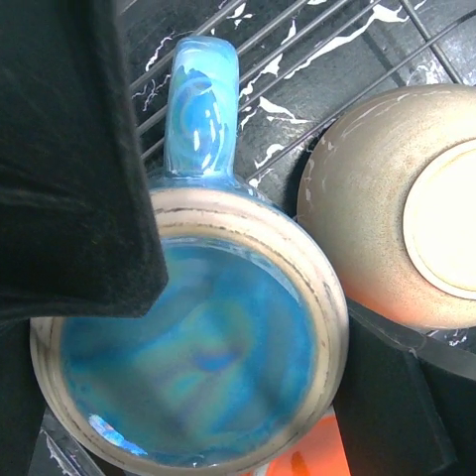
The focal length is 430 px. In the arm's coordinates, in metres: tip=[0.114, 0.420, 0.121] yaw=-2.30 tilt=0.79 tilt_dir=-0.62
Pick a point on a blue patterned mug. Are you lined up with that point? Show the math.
Blue patterned mug: at (187, 389)
Going straight down, the gripper lands at: (190, 297)
Error right in the picture ≈ 0.003 m
Error up in the picture ≈ -0.016 m
Picture right, in the arm's axes = (cos(yaw), sin(yaw)) = (cos(-2.30), sin(-2.30)) = (-0.666, -0.746)
Picture up, in the arm's axes = (-sin(yaw), cos(yaw)) = (0.746, -0.666)
Move = error right · picture right + error up · picture up = 0.003 · (-0.666, -0.746) + (-0.016) · (0.746, -0.666) = (-0.014, 0.008) m
New position = tip + move = (0.114, 0.420) + (-0.014, 0.008) = (0.100, 0.428) m
Distance to move = √((-0.014)² + 0.008²) = 0.016 m
Lined up (within 0.02 m)? 0.016 < 0.02, so yes
